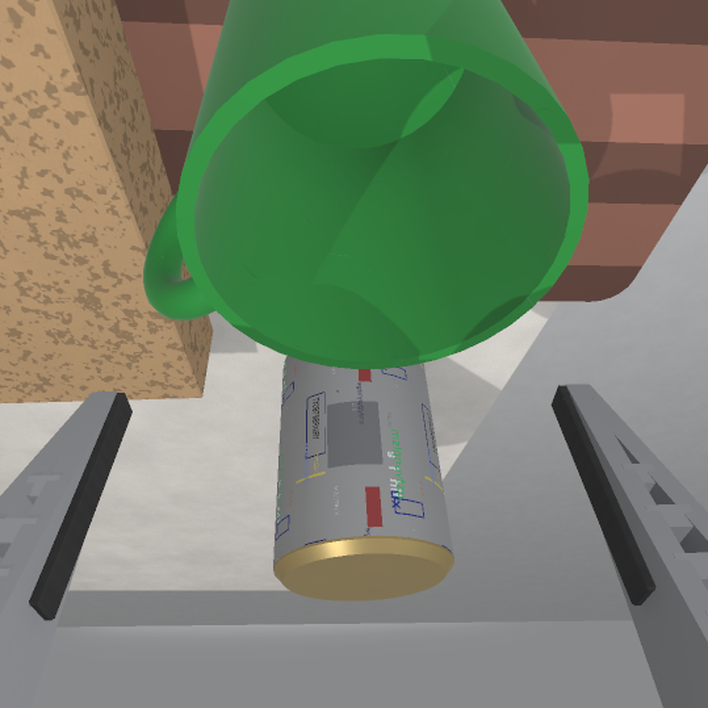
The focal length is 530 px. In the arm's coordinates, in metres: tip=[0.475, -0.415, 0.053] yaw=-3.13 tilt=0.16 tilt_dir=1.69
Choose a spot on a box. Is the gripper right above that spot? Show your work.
Box: at (25, 204)
Where the gripper would land: (332, 80)
Gap right in the image ≈ -0.088 m
Gap up in the image ≈ -0.018 m
Image right, in the arm's axes = (cos(yaw), sin(yaw)) = (cos(-3.13), sin(-3.13)) = (-1.000, -0.012)
Image up, in the arm's axes = (-sin(yaw), cos(yaw)) = (0.012, -1.000)
Move = gap right × image right + gap up × image up = -0.088 × (-1.000, -0.012) + (-0.018) × (0.012, -1.000) = (0.088, 0.019) m
New position = tip + move = (0.475, -0.415) + (0.088, 0.019) = (0.563, -0.396) m
Distance to move = √(0.088² + 0.019²) = 0.090 m
Lined up (within 0.02 m)? 0.090 ≥ 0.02, so no
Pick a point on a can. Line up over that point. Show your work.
Can: at (359, 485)
Where the gripper would land: (332, 80)
Gap right in the image ≈ 0.006 m
Gap up in the image ≈ -0.114 m
Image right, in the arm's axes = (cos(yaw), sin(yaw)) = (cos(-3.13), sin(-3.13)) = (-1.000, -0.012)
Image up, in the arm's axes = (-sin(yaw), cos(yaw)) = (0.012, -1.000)
Move = gap right × image right + gap up × image up = 0.006 × (-1.000, -0.012) + (-0.114) × (0.012, -1.000) = (-0.007, 0.114) m
New position = tip + move = (0.475, -0.415) + (-0.007, 0.114) = (0.468, -0.301) m
Distance to move = √((-0.007)² + 0.114²) = 0.114 m
Lined up already (within 0.02 m)? 0.114 ≥ 0.02, so no
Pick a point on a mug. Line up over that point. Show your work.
Mug: at (371, 181)
Where the gripper would land: (332, 80)
Gap right in the image ≈ 0.012 m
Gap up in the image ≈ -0.023 m
Image right, in the arm's axes = (cos(yaw), sin(yaw)) = (cos(-3.13), sin(-3.13)) = (-1.000, -0.012)
Image up, in the arm's axes = (-sin(yaw), cos(yaw)) = (0.012, -1.000)
Move = gap right × image right + gap up × image up = 0.012 × (-1.000, -0.012) + (-0.023) × (0.012, -1.000) = (-0.012, 0.023) m
New position = tip + move = (0.475, -0.415) + (-0.012, 0.023) = (0.463, -0.392) m
Distance to move = √((-0.012)² + 0.023²) = 0.026 m
Lined up already (within 0.02 m)? 0.026 ≥ 0.02, so no
